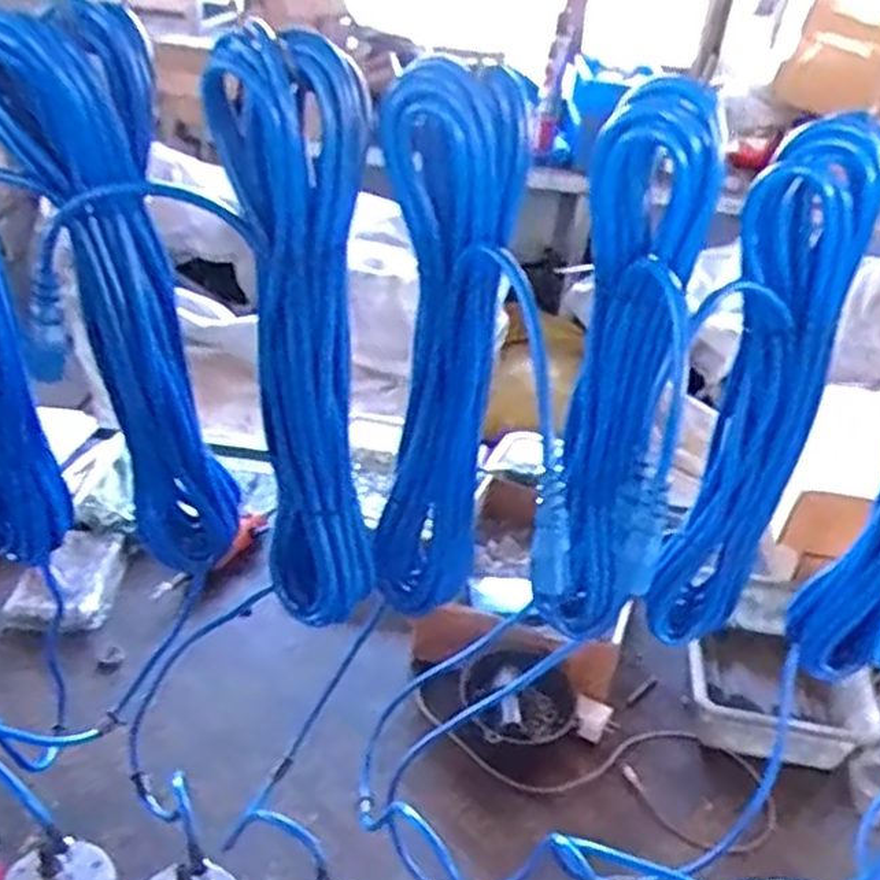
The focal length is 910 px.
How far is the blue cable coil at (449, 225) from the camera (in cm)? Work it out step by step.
Edge pixels: (452, 59), (445, 603)
Real size ≈ 32.9 cm
Apparent size = √((452 − 445)² + (603 − 59)²) = 544 px
Distance = focal length × real size / apparent size = 910 × 32.9 / 544 = 55.0 cm
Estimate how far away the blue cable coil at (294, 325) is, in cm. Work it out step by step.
Edge pixels: (294, 29), (298, 618)
Real size ≈ 34.6 cm
Apparent size = √((298 − 294)² + (618 − 29)²) = 589 px
Distance = focal length × real size / apparent size = 910 × 34.6 / 589 = 53.5 cm
